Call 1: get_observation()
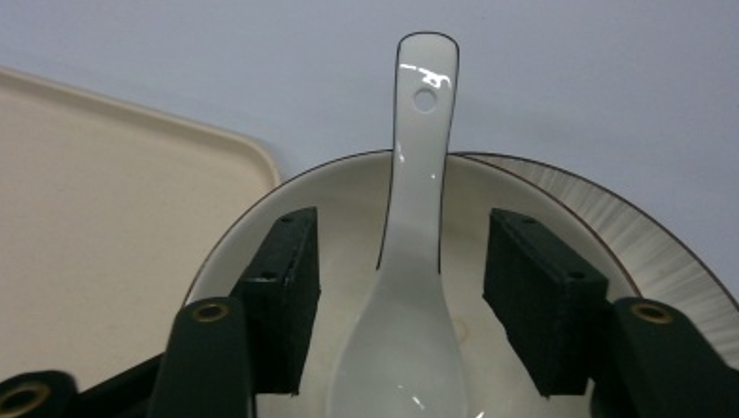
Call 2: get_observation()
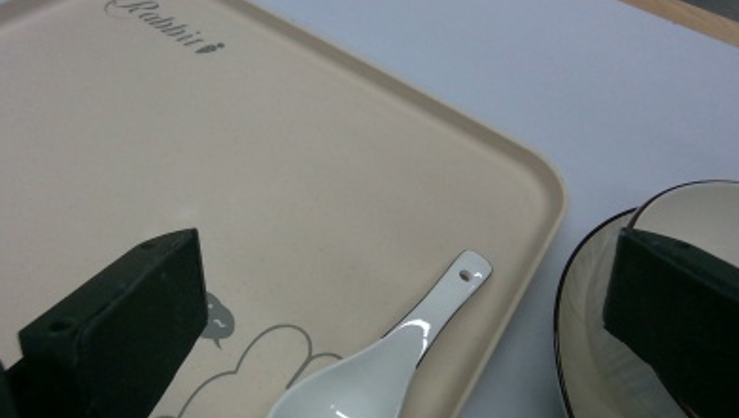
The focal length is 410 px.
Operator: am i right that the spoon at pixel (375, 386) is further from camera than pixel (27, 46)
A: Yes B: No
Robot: B
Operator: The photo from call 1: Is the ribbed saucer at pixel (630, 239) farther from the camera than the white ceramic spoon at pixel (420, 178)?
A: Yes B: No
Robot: A
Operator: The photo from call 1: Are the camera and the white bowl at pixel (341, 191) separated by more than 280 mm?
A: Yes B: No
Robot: B
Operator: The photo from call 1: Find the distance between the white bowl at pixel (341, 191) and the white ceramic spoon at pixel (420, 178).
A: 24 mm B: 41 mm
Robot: A
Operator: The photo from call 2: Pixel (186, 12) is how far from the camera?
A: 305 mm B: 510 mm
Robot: A
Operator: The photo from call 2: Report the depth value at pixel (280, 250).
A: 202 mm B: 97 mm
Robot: A
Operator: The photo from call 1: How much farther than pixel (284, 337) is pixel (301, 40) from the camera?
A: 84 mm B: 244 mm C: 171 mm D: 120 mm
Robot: C
